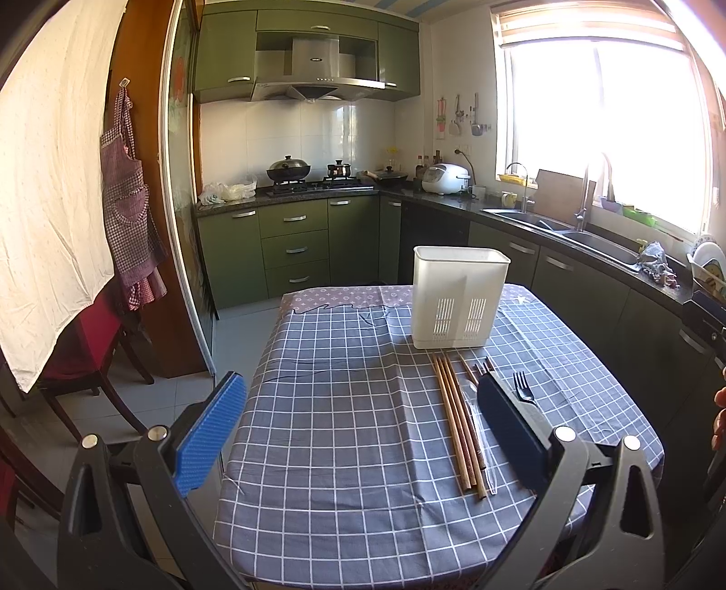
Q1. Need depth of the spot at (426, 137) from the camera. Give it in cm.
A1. 196.1

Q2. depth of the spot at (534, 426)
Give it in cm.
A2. 6.7

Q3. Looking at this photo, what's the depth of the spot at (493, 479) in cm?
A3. 23.2

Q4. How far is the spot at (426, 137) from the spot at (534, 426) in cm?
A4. 236.5

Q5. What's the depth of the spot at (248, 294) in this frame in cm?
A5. 184.6

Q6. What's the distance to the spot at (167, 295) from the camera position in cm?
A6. 108.0

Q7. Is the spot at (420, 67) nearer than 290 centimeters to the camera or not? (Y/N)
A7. Y

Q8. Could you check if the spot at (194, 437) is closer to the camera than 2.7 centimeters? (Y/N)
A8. N

